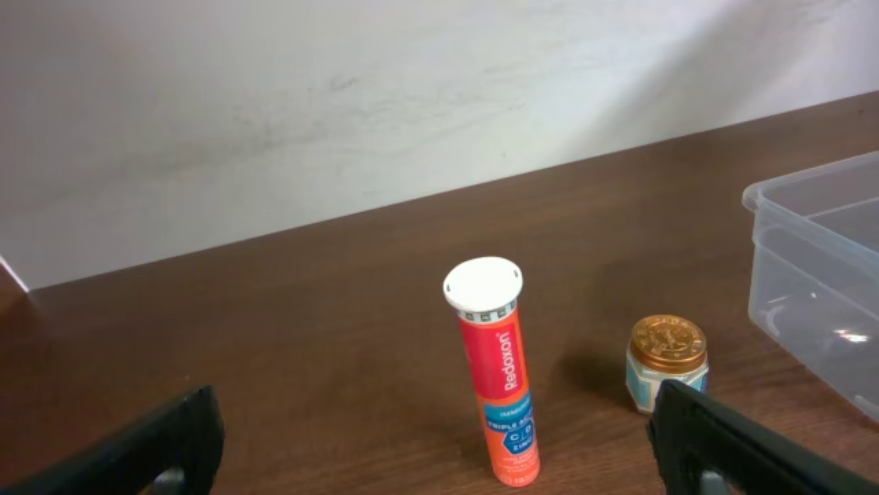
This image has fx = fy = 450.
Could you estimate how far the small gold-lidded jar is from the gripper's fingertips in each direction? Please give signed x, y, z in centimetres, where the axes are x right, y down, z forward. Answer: (12.3, 2.3, 14.5)
